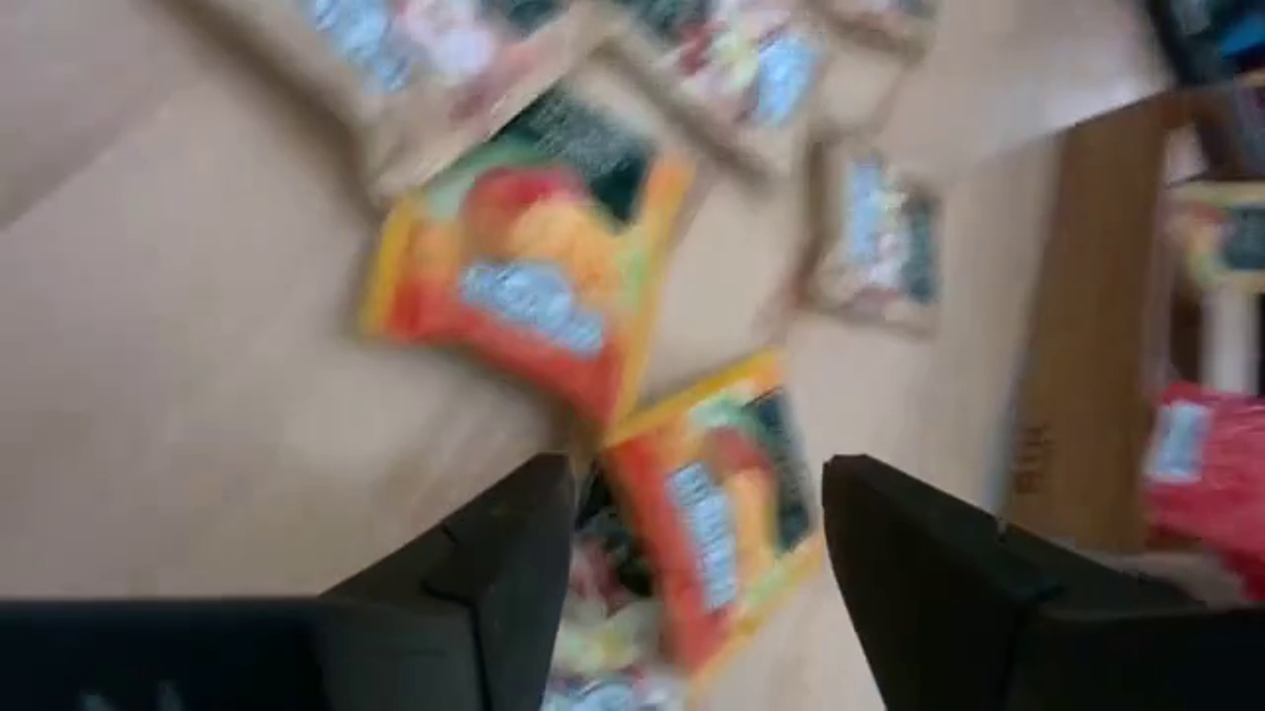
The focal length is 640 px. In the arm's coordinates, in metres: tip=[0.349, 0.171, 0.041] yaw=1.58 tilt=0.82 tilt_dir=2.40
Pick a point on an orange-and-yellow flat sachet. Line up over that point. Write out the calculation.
Orange-and-yellow flat sachet: at (714, 502)
Where the gripper would land: (597, 472)
Error right in the picture ≈ 0.032 m
Error up in the picture ≈ -0.006 m
Picture right, in the arm's axes = (cos(yaw), sin(yaw)) = (cos(1.58), sin(1.58)) = (-0.009, 1.000)
Picture up, in the arm's axes = (-sin(yaw), cos(yaw)) = (-1.000, -0.009)
Move = error right · picture right + error up · picture up = 0.032 · (-0.009, 1.000) + (-0.006) · (-1.000, -0.009) = (0.006, 0.032) m
Target = tip + move = (0.349, 0.171) + (0.006, 0.032) = (0.355, 0.203) m
Distance to move = √(0.006² + 0.032²) = 0.033 m
Lined up before moving (within 0.02 m)? 0.033 ≥ 0.02, so no
